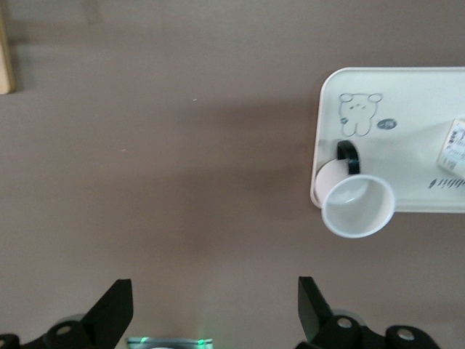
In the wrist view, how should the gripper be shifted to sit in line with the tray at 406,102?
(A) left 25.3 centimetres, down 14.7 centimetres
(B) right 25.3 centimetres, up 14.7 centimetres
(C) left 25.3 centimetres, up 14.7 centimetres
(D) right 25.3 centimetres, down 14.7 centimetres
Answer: (B) right 25.3 centimetres, up 14.7 centimetres
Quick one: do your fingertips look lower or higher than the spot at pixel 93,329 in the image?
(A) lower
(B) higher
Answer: (B) higher
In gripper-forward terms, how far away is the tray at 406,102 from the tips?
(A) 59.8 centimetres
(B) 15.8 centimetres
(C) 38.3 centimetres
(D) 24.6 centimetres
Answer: (D) 24.6 centimetres
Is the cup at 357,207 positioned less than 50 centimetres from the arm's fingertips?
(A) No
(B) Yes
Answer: (B) Yes
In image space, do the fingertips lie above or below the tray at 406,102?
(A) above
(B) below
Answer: (B) below
